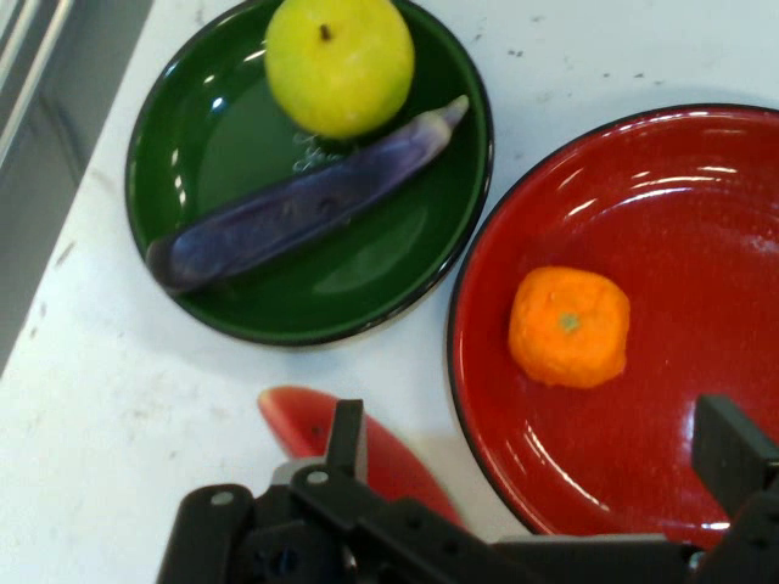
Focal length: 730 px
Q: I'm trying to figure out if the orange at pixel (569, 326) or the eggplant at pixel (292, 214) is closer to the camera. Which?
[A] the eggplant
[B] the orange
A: [B] the orange
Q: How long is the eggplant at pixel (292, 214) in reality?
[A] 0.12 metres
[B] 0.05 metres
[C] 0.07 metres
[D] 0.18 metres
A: [D] 0.18 metres
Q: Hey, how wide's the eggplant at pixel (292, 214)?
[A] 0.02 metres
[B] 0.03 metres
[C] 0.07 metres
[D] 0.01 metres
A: [B] 0.03 metres
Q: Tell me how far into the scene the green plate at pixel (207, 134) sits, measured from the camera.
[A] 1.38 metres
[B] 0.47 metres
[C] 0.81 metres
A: [B] 0.47 metres
